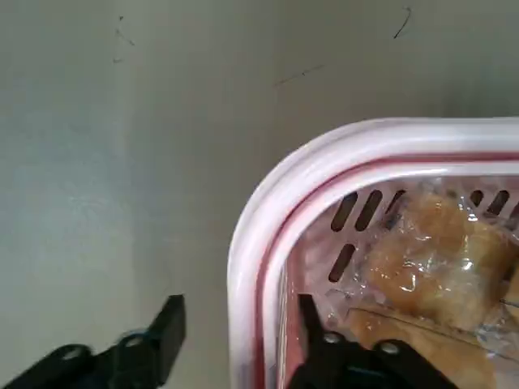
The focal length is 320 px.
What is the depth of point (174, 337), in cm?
13.1
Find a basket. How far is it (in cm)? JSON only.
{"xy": [303, 222], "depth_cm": 9.2}
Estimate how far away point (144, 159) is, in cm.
23.4
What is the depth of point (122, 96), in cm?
22.6
